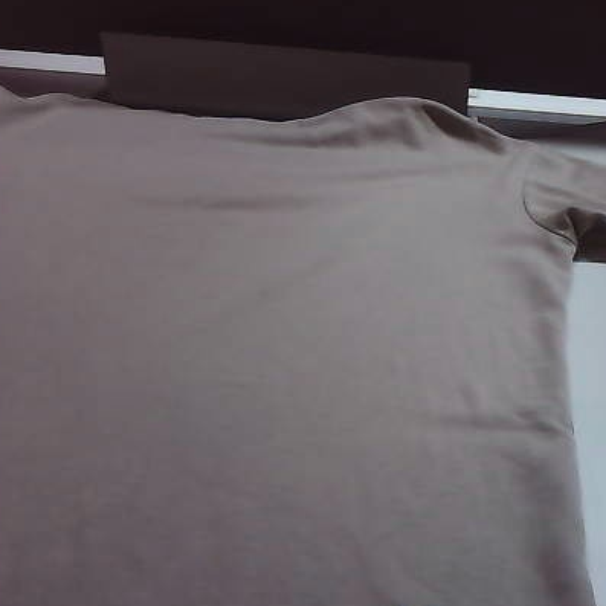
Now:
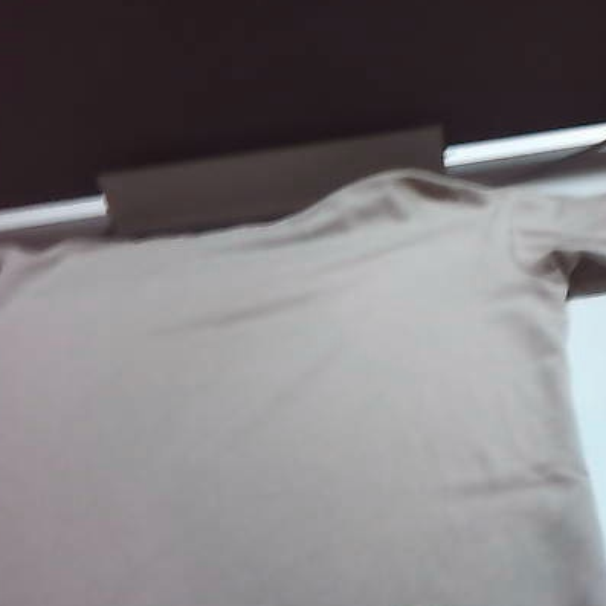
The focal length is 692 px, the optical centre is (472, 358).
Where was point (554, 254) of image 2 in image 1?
[569, 211]
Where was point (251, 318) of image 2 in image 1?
[244, 209]
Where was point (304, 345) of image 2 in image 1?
[297, 247]
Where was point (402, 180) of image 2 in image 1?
[421, 108]
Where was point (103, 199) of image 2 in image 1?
[102, 58]
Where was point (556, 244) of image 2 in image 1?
[571, 204]
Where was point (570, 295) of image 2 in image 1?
[577, 256]
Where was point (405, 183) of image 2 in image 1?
[424, 112]
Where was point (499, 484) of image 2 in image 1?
[482, 421]
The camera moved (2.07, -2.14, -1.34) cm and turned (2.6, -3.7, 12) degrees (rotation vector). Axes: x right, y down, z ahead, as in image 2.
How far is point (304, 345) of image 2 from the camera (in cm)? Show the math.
Same point in image 1: (297, 247)
Lens distortion: small
Corrected for the turn = (297, 247) rotated by (-2.6, 3.7, -12) degrees = (329, 314)
Shift in y = 314 − 345 = -31 px
Pixels from centre = 314 − 358 = -44 px
Depth = (focal length × move down − pixels from centre × move ahead) ÷ shift = (692 × (-2.14) − (-44) × (-1.34)) ÷ (-31) = (-1480.88 − 58.96) ÷ (-31) = -1539.84 ÷ (-31) = 49.7 cm
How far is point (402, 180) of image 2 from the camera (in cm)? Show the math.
Same point in image 1: (421, 108)
Lens distortion: small
Corrected for the turn = (421, 108) rotated by (-2.6, 3.7, -12) degrees = (419, 155)
Shift in y = 155 − 180 = -25 px
Pixels from centre = 155 − 358 = -203 px
Depth = (focal length × move down − pixels from centre × move ahead) ÷ shift = (692 × (-2.14) − (-203) × (-1.34)) ÷ (-25) = (-1480.88 − 272.02) ÷ (-25) = -1752.9 ÷ (-25) = 70.1 cm
